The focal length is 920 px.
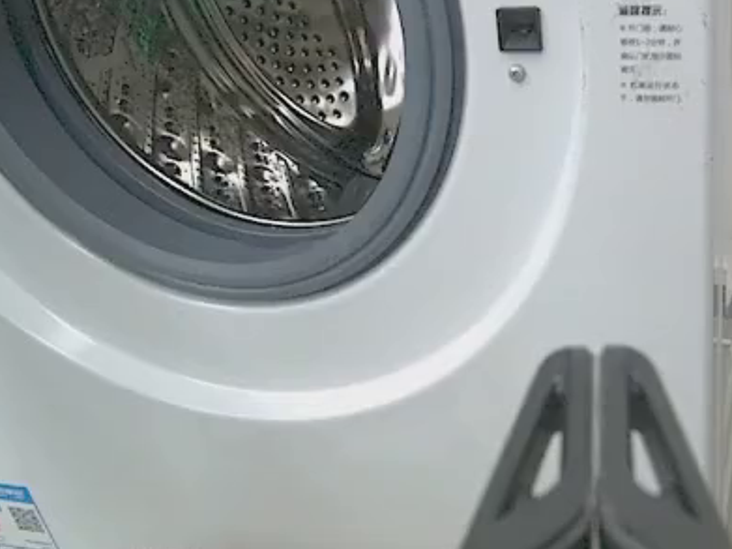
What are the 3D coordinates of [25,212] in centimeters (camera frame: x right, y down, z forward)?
(-21.6, -3.9, 66.4)

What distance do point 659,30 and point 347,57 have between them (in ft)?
1.659

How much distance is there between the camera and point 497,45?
0.468 metres

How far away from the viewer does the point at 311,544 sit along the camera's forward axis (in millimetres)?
687

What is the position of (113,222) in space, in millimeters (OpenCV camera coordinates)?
(-158, -33, 649)

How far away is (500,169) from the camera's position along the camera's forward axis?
50.0 centimetres

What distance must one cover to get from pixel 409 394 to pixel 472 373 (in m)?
0.049

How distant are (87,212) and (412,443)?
255mm

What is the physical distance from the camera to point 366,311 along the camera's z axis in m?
0.584

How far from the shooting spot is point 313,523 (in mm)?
673

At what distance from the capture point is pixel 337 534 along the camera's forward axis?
2.196 ft

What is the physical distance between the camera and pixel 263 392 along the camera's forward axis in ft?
2.127

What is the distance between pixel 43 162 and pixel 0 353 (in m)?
0.152

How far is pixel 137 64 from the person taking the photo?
759 millimetres

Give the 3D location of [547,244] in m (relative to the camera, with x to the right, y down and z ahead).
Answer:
(0.098, -0.017, 0.496)

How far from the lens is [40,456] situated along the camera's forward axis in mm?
759
